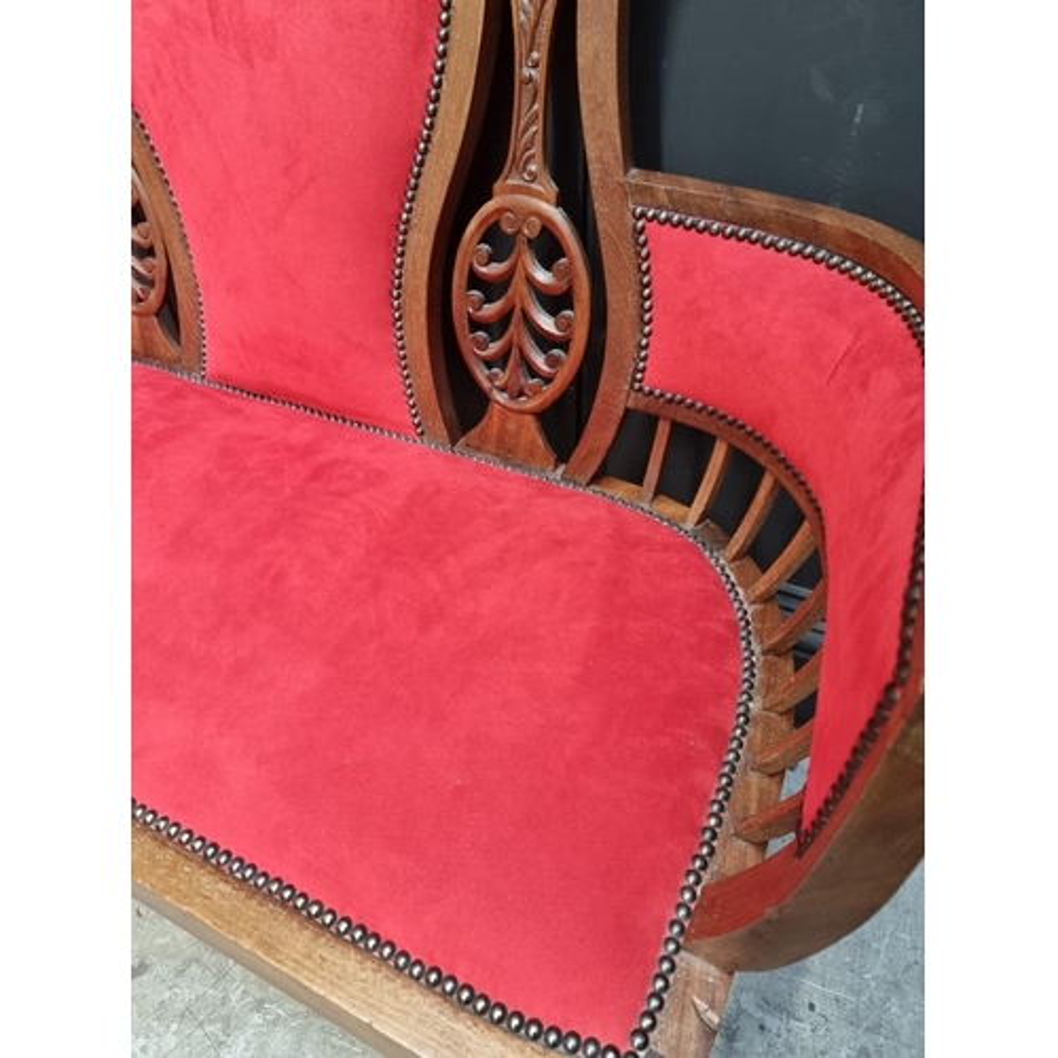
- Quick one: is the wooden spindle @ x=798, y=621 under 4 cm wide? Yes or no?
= yes
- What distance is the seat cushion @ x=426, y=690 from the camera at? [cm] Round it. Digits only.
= 114
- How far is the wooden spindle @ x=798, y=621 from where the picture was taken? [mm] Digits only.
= 1210
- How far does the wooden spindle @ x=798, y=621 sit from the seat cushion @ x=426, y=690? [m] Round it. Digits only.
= 0.33
